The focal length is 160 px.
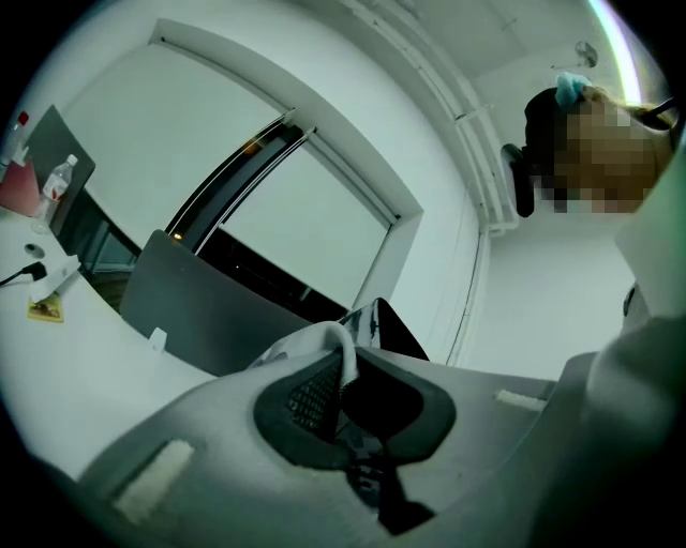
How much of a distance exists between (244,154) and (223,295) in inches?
23.56

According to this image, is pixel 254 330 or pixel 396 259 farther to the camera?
pixel 396 259

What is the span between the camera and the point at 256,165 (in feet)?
1.878

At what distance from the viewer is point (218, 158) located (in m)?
0.433

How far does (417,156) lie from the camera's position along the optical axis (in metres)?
0.825

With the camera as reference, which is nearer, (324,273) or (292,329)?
(292,329)

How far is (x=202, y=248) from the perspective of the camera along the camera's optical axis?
464mm

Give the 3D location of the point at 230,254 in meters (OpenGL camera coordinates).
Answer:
(-0.428, 0.066, -0.543)

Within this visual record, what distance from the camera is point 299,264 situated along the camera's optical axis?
663 mm

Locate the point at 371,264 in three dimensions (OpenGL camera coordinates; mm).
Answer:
(155, 35, -875)

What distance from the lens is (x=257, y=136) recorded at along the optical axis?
1.686 ft

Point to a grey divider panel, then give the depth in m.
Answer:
(204,311), 0.290 m

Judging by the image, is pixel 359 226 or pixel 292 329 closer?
pixel 292 329

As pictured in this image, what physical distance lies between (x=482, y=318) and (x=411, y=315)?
1.201 meters

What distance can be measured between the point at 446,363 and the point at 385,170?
152.8cm

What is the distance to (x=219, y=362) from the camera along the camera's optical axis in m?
0.303

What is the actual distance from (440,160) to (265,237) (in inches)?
54.30

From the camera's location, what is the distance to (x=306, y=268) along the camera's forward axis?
679mm
